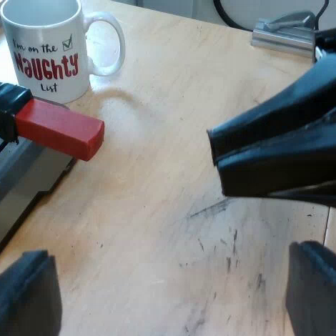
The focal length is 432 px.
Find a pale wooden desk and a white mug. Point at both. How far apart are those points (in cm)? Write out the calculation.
Pale wooden desk: pixel (142, 193), depth ~ 40.7 cm
White mug: pixel (45, 50), depth ~ 43.5 cm
Gap across the image ~ 17.2 cm
Depth gap = 43.5 - 40.7 = 2.8 cm
Total distance = sqrt(gap across the image**2 + depth gap**2) = sqrt(17.2**2 + 2.8**2) = 17.4 cm
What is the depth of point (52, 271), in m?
0.115
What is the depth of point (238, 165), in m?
0.200
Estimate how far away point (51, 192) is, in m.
0.403
